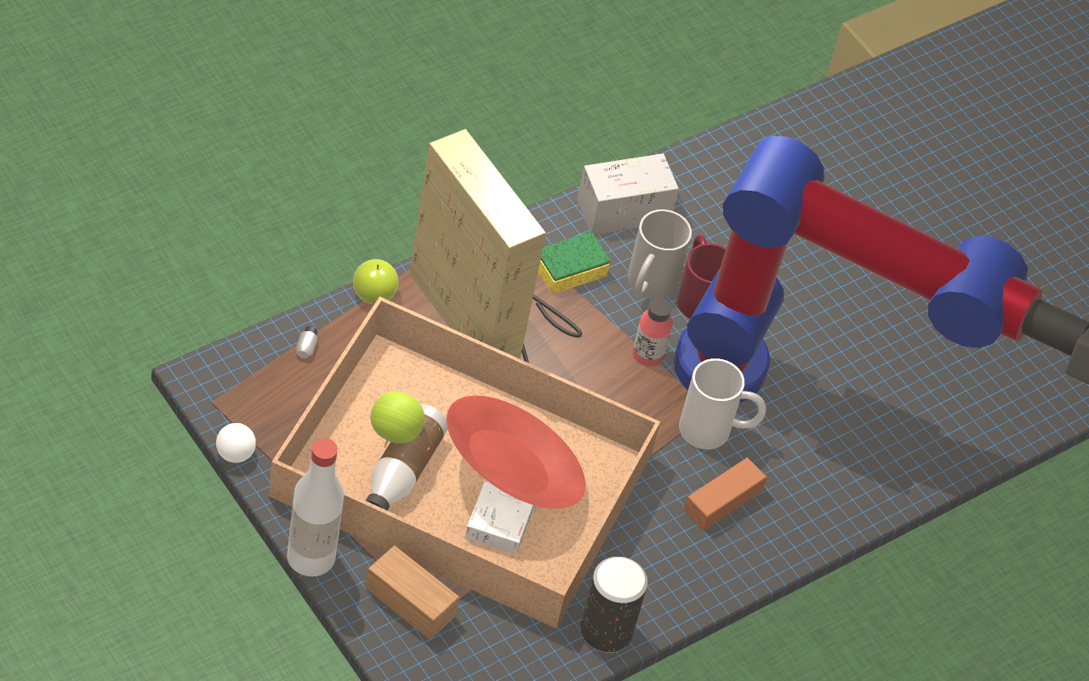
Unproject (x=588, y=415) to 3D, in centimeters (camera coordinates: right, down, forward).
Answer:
(5.6, 9.7, 396.3)

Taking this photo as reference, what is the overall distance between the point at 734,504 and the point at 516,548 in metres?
0.294

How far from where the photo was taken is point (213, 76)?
5507 mm

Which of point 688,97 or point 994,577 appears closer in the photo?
point 994,577

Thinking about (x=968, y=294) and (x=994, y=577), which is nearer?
(x=968, y=294)

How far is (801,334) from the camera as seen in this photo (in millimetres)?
4132

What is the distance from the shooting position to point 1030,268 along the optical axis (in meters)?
4.256

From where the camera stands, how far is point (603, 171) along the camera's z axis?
13.667 ft

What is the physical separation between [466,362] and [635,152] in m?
1.600

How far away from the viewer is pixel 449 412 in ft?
12.687

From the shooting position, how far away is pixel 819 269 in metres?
4.206

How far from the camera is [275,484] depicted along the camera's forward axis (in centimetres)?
383.4

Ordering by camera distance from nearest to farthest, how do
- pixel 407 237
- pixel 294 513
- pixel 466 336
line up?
1. pixel 294 513
2. pixel 466 336
3. pixel 407 237

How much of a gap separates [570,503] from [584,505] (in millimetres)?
59

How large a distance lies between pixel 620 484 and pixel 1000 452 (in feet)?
1.702

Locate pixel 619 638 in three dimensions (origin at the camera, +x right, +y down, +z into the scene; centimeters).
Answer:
(9.2, 36.3, 375.8)

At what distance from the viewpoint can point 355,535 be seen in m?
3.838

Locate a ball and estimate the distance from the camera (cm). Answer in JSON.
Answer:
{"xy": [236, 443], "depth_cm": 384.9}

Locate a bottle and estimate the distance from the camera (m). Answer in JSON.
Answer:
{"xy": [406, 460], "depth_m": 3.851}
